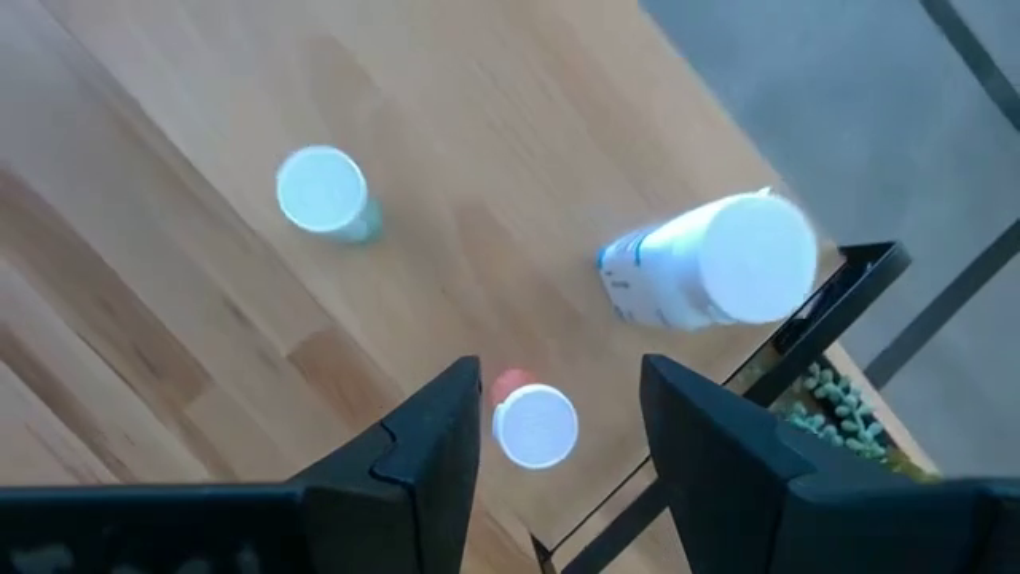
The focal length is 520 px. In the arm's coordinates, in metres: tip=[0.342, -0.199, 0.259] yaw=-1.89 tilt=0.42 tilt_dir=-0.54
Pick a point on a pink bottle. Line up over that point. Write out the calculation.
Pink bottle: pixel (534, 426)
Where the gripper would land: (518, 344)
Error right in the picture ≈ 0.000 m
Error up in the picture ≈ -0.023 m
Picture right, in the arm's axes = (cos(yaw), sin(yaw)) = (cos(-1.89), sin(-1.89)) = (-0.314, -0.949)
Picture up, in the arm's axes = (-sin(yaw), cos(yaw)) = (0.949, -0.314)
Move = error right · picture right + error up · picture up = 0.000 · (-0.314, -0.949) + (-0.023) · (0.949, -0.314) = (-0.022, 0.007) m
Target = tip + move = (0.342, -0.199) + (-0.022, 0.007) = (0.320, -0.192) m
Length of the move = √((-0.022)² + 0.007²) = 0.023 m
Lined up to begin with (within 0.02 m)? 0.023 ≥ 0.02, so no
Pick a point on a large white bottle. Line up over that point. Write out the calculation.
Large white bottle: pixel (716, 263)
Where the gripper would land: (518, 344)
Error right in the picture ≈ 0.051 m
Error up in the picture ≈ 0.028 m
Picture right, in the arm's axes = (cos(yaw), sin(yaw)) = (cos(-1.89), sin(-1.89)) = (-0.314, -0.949)
Picture up, in the arm's axes = (-sin(yaw), cos(yaw)) = (0.949, -0.314)
Move = error right · picture right + error up · picture up = 0.051 · (-0.314, -0.949) + 0.028 · (0.949, -0.314) = (0.011, -0.057) m
Target = tip + move = (0.342, -0.199) + (0.011, -0.057) = (0.353, -0.256) m
Length of the move = √(0.011² + (-0.057)²) = 0.058 m
Lined up to begin with (within 0.02 m)? 0.058 ≥ 0.02, so no
